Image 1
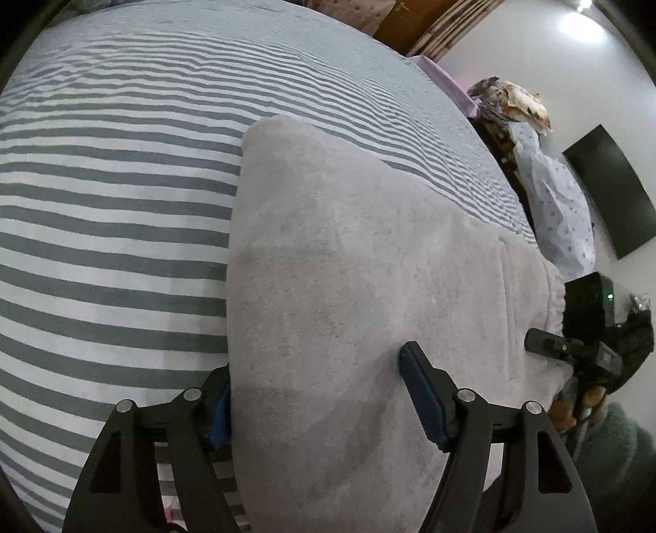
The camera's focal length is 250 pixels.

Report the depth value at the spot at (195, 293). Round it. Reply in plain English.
The spot at (195, 293) appears at a camera distance of 0.10 m.
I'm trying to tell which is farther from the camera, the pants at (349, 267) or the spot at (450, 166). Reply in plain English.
Comparing how far the pants at (349, 267) and the spot at (450, 166) are from the camera, the farther is the spot at (450, 166).
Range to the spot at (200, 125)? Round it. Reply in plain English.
The z-distance from the camera to the spot at (200, 125) is 0.13 m.
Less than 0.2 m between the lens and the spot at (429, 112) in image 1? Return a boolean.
False
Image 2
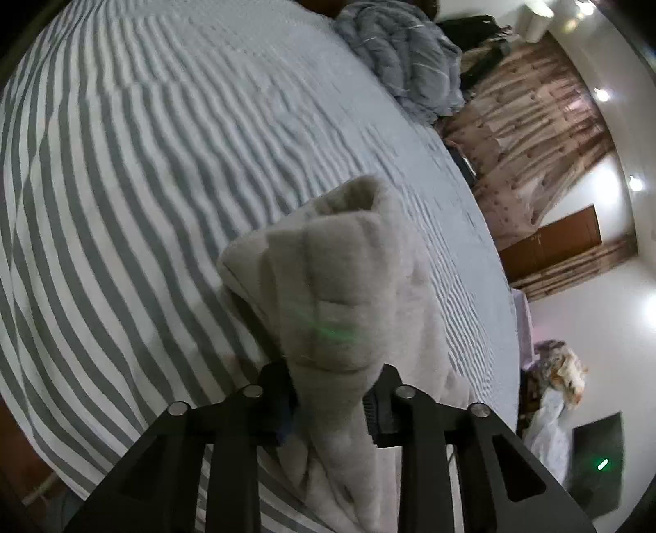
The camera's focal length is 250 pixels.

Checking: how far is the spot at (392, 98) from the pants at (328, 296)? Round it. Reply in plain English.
Measured point to point, the spot at (392, 98) and the pants at (328, 296) are 0.76 m apart.
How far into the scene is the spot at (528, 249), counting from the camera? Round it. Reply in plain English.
The picture puts the spot at (528, 249) at a depth of 2.50 m.
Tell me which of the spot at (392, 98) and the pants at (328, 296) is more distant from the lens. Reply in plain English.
Depth comparison of the spot at (392, 98) and the pants at (328, 296): the farther is the spot at (392, 98).
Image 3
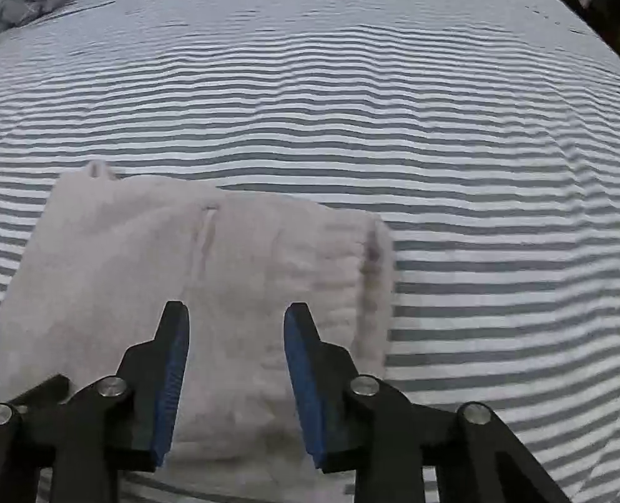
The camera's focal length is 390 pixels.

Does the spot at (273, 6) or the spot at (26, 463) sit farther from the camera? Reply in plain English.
Of the two, the spot at (273, 6) and the spot at (26, 463), the farther is the spot at (273, 6).
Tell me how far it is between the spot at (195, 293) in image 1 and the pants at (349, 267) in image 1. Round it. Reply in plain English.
Between the spot at (195, 293) in image 1 and the pants at (349, 267) in image 1, the distance is 0.07 m.
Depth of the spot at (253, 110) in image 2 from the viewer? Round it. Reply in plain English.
The distance between the lens and the spot at (253, 110) in image 2 is 0.17 m.
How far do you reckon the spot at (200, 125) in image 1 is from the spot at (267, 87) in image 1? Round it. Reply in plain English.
The spot at (200, 125) in image 1 and the spot at (267, 87) in image 1 sit about 0.10 m from each other.
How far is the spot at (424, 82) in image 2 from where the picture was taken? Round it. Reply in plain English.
The spot at (424, 82) in image 2 appears at a camera distance of 0.54 m.
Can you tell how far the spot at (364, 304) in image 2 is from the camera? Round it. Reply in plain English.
The spot at (364, 304) in image 2 lies at roughly 0.07 m from the camera.
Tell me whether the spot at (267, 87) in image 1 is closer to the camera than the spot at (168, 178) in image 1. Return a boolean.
False
